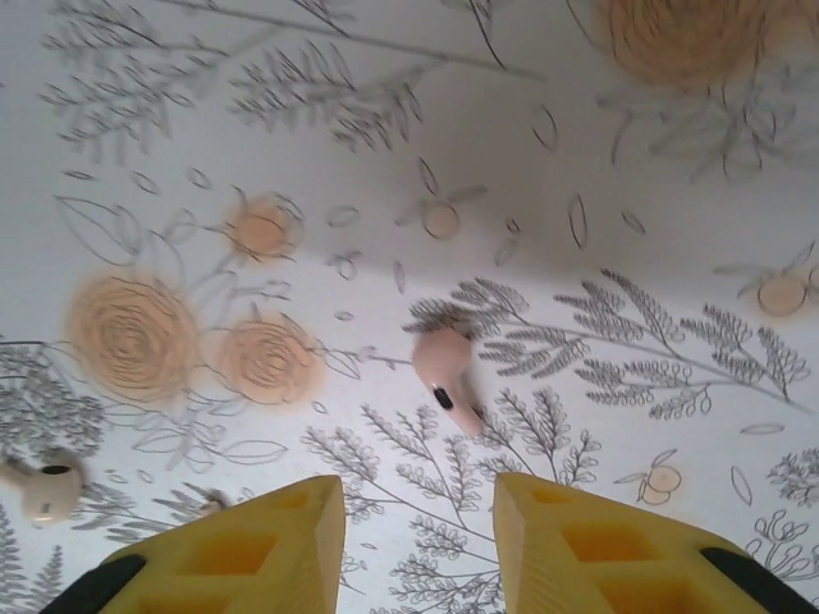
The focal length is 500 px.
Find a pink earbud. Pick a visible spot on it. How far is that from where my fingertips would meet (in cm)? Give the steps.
Where the fingertips would meet: at (419, 496), depth ≈ 9.3 cm
Pink earbud: at (447, 374), depth ≈ 13.9 cm
Ahead = object depth - fingertip depth = 13.9 - 9.3 = 4.6 cm
Right of the fingertips ≈ 0.8 cm
Down from the fingertips ≈ -1.7 cm
Total distance = sqrt(ahead^2 + right^2 + down^2) = sqrt(4.6^2 + 0.8^2 + (-1.7)^2) = 5.0 cm
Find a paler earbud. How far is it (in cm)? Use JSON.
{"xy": [45, 491], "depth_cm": 15.4}
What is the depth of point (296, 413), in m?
0.150
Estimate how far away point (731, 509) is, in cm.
14.6
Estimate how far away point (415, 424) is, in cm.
14.7
